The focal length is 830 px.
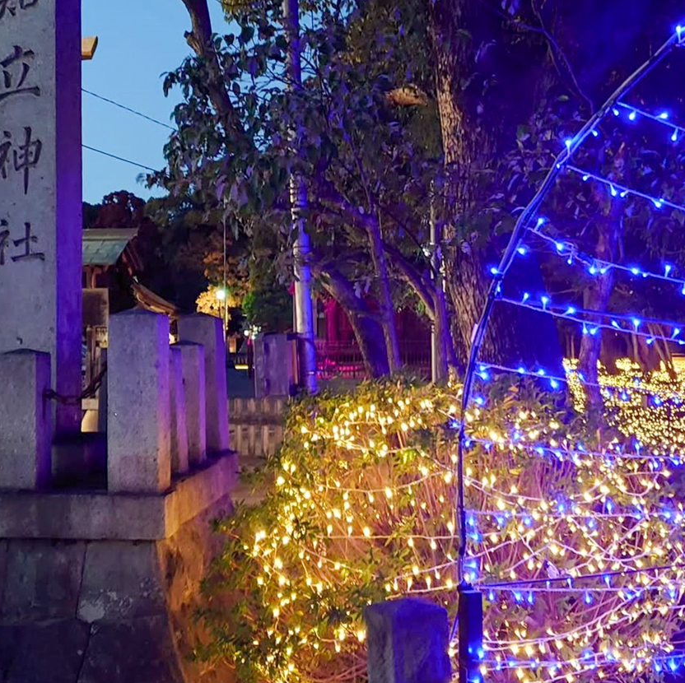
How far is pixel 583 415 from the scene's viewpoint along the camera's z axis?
4183mm

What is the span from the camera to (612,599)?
3957 millimetres

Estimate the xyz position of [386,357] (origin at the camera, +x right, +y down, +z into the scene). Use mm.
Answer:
(582, 211, 10943)

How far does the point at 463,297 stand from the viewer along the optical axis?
22.0ft

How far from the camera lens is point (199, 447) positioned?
4820 millimetres

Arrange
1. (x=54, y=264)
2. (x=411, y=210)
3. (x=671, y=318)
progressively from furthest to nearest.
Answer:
(x=671, y=318) > (x=411, y=210) > (x=54, y=264)

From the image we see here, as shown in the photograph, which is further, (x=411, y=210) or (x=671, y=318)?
(x=671, y=318)

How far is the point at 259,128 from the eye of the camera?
6.49m

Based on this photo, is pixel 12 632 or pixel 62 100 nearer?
pixel 12 632

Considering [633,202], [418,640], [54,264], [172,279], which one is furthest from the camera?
[172,279]

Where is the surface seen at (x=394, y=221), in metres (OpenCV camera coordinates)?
(0.52, -1.20, 8.24)

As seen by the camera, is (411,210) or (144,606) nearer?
(144,606)

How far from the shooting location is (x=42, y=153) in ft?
16.5

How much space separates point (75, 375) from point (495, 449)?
2.72 meters

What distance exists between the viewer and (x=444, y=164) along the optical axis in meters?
6.74

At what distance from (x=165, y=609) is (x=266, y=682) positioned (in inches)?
26.6

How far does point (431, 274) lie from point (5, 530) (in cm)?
465

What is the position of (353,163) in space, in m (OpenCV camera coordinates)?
(0.10, -1.59, 7.32)

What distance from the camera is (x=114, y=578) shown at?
12.8 feet

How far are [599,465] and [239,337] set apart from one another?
39.9 meters

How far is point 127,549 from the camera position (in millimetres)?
3916

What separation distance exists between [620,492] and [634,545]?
535mm

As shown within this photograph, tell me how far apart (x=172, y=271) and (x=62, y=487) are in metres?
32.0
